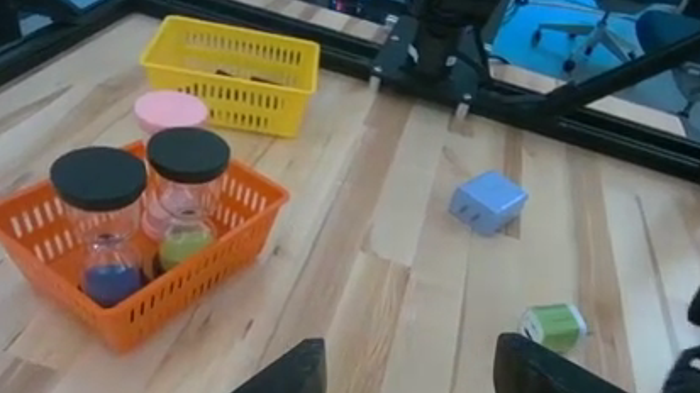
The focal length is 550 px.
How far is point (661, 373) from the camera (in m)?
0.407
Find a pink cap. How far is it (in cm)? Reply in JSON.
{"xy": [168, 109], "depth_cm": 34.0}
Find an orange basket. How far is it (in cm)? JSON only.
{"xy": [26, 221], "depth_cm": 33.0}
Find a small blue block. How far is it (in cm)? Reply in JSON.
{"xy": [488, 199], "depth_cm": 47.8}
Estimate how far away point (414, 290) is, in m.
0.415
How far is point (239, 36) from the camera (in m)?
0.558
